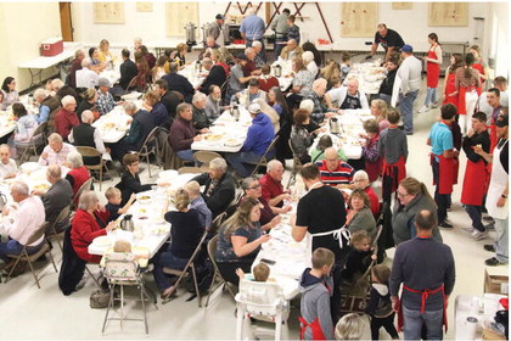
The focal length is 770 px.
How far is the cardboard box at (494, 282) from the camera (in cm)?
678.9
